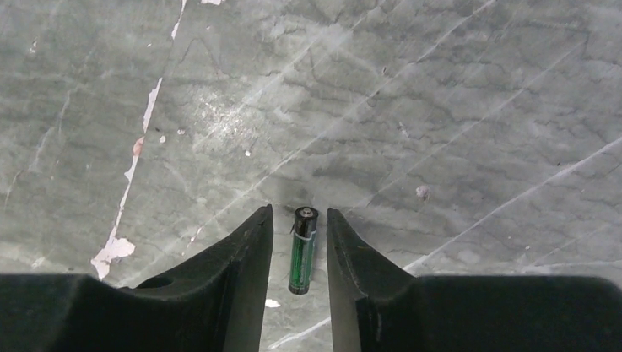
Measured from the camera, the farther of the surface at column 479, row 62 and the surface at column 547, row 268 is the surface at column 547, row 268.
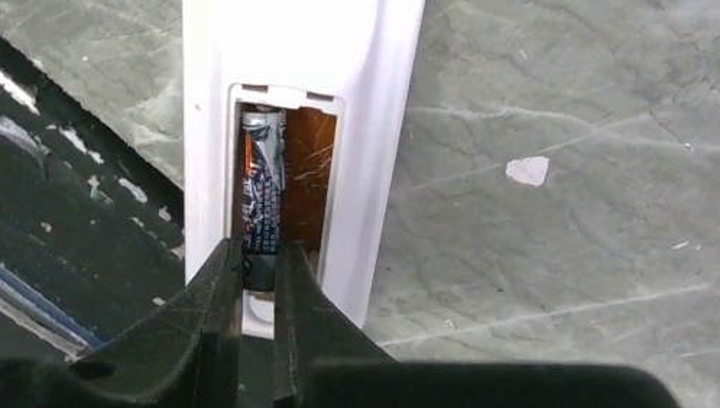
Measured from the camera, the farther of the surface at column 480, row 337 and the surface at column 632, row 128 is the surface at column 480, row 337.
